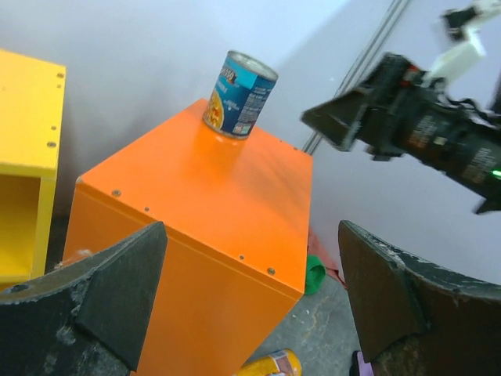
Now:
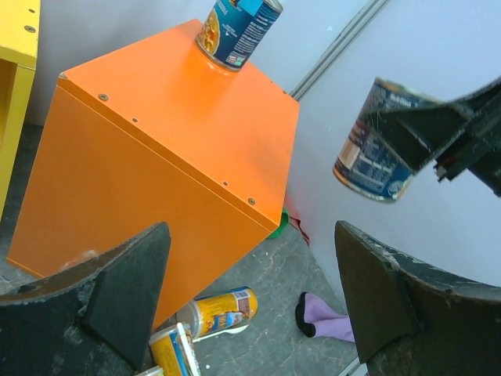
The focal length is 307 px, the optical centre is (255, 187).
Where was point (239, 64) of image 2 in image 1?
[245, 132]
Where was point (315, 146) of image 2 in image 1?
[339, 192]
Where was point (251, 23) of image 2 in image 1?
[250, 95]
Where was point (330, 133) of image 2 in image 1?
[352, 176]
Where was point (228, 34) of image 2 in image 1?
[230, 108]
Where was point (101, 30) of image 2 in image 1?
[120, 123]
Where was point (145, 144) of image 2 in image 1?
hidden
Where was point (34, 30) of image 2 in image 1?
[54, 145]
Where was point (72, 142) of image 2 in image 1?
[93, 238]
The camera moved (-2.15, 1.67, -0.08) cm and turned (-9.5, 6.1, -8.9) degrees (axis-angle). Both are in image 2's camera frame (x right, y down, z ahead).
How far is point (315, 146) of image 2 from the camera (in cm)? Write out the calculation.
In image 1: (339, 192)
Lens distortion: small
Without the rotation = (339, 192) rotated by (9.5, -6.1, 8.9) degrees = (307, 152)
Disparity in x = 307 - 315 = -8 px, too small to triangulate
Depth by eye: about 96.3 cm
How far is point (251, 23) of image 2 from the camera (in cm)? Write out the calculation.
In image 1: (250, 95)
Lens distortion: small
Without the rotation = (250, 95) rotated by (9.5, -6.1, 8.9) degrees = (235, 33)
Disparity in x = 235 - 251 = -16 px
Pixels from centre = 235 - 255 = -20 px
Depth = (focal length * move right - pixels from centre * move ahead) / disparity = (307 * (-2.15) - (-20) * (-0.08)) / (-16) = (-660.05 - 1.6) / (-16) = -661.65 / (-16) = 41.4 cm
